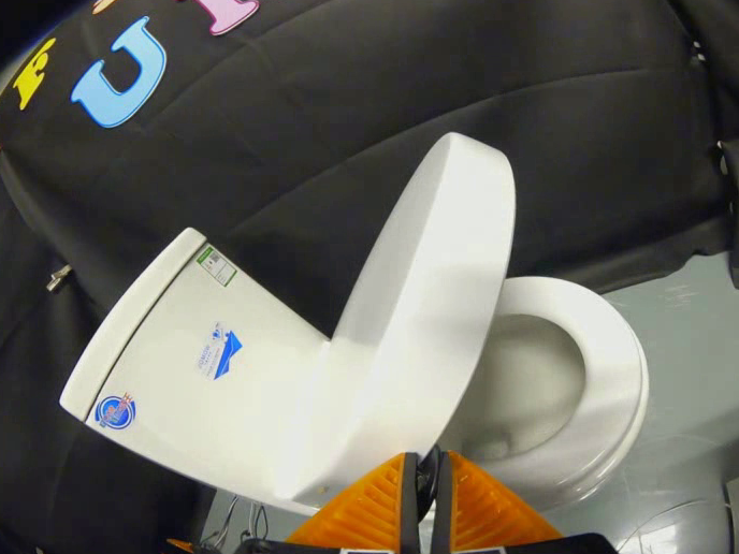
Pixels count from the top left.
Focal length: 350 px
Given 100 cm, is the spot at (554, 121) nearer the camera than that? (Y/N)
Y.
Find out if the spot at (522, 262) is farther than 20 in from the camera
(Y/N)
Y.
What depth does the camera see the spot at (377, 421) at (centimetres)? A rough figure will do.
The camera is 13 cm from the spot at (377, 421).
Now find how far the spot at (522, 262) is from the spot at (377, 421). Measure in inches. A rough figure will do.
Roughly 31 in.
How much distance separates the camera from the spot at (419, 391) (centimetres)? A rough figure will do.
Close to 12 cm.
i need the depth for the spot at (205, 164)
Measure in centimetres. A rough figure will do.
The camera is 71 cm from the spot at (205, 164).
